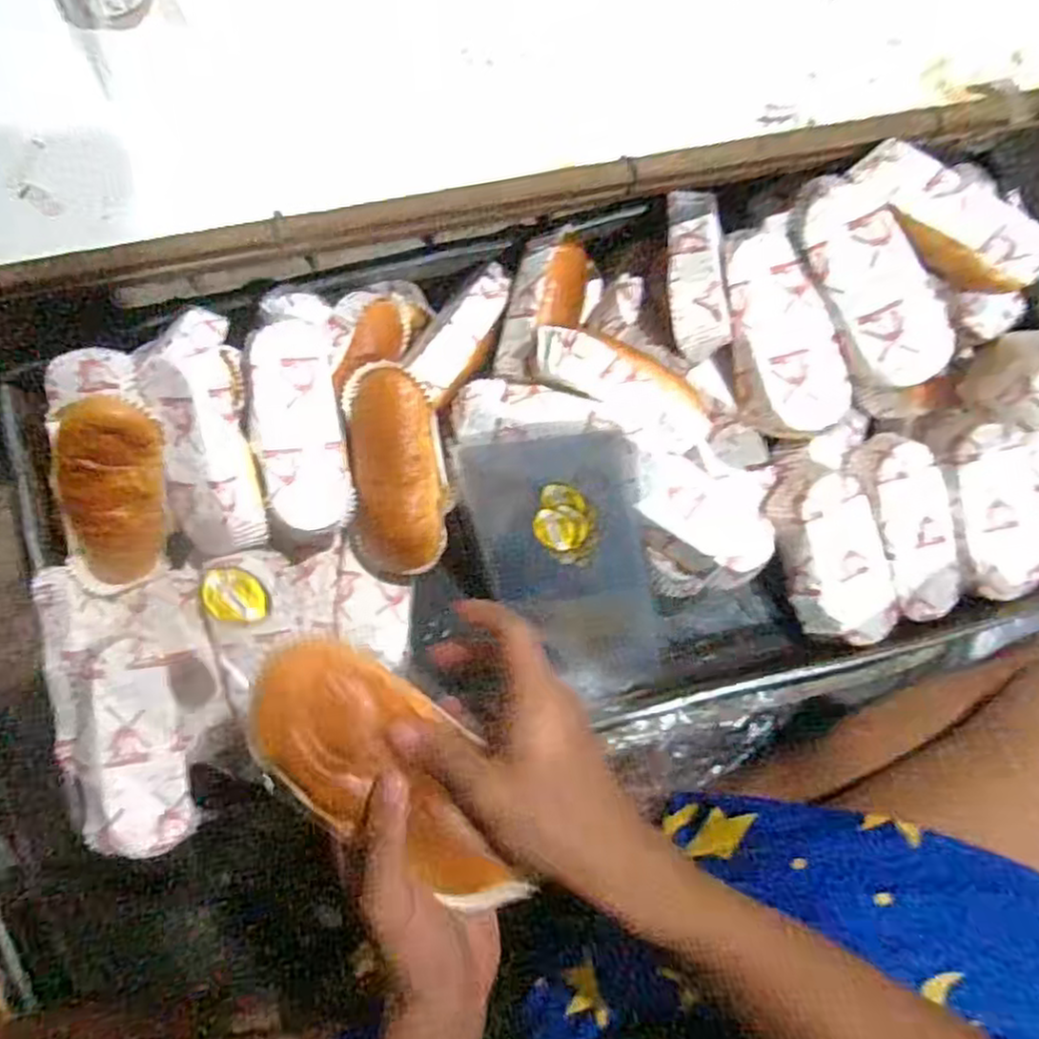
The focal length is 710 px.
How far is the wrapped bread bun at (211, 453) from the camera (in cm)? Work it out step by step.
Edge pixels: (181, 355), (231, 555)
Real size: about 14.2 cm
Size in the image = sqrt((231 - 181)^2 + (555 - 355)^2) = 206 px
Depth = focal length * real size / size in the image = 710 * 14.2 / 206 = 48.9 cm
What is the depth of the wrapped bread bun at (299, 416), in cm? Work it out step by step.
Edge pixels: (282, 319), (312, 541)
Real size: about 15.5 cm
Size in the image = sqrt((312 - 282)^2 + (541 - 319)^2) = 224 px
Depth = focal length * real size / size in the image = 710 * 15.5 / 224 = 49.1 cm
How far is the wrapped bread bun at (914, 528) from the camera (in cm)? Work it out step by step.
Edge pixels: (882, 432), (945, 616)
Real size: about 14.7 cm
Size in the image = sqrt((945 - 882)^2 + (616 - 432)^2) = 194 px
Depth = focal length * real size / size in the image = 710 * 14.7 / 194 = 53.8 cm
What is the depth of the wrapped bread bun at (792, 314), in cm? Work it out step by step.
Edge pixels: (742, 230), (808, 438)
Real size: about 15.5 cm
Size in the image = sqrt((808 - 742)^2 + (438 - 230)^2) = 218 px
Depth = focal length * real size / size in the image = 710 * 15.5 / 218 = 50.5 cm
